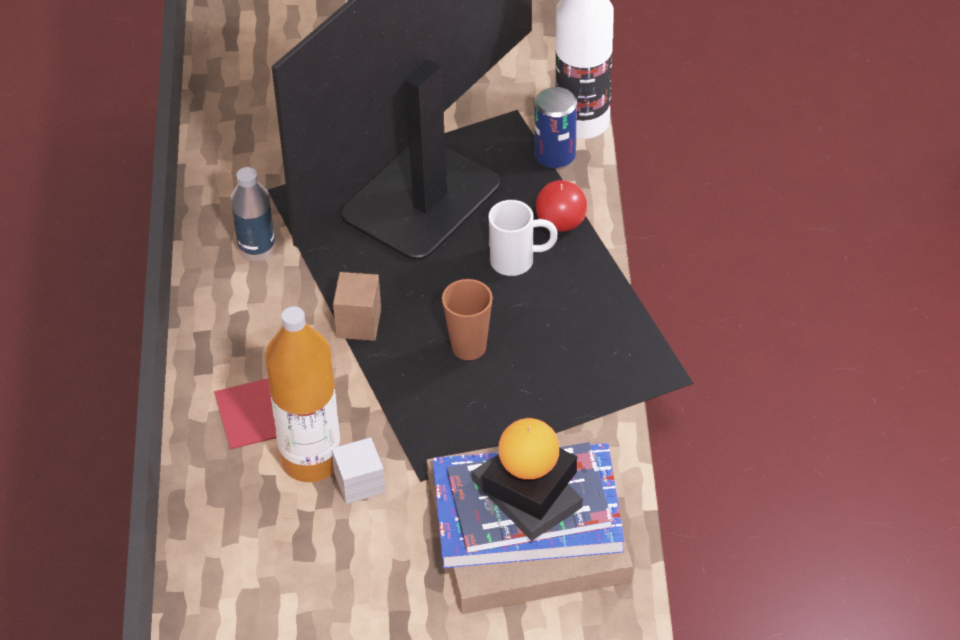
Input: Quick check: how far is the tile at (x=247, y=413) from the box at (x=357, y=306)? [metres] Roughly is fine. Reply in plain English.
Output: My estimate is 0.2 m.
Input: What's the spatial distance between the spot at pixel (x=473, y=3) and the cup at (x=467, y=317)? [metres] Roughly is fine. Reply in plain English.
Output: Best guess: 0.5 m.
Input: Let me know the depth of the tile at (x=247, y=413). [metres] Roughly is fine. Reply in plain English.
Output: Estimated at 3.3 m.
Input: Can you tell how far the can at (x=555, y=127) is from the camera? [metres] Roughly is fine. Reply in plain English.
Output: About 3.5 m from the camera.
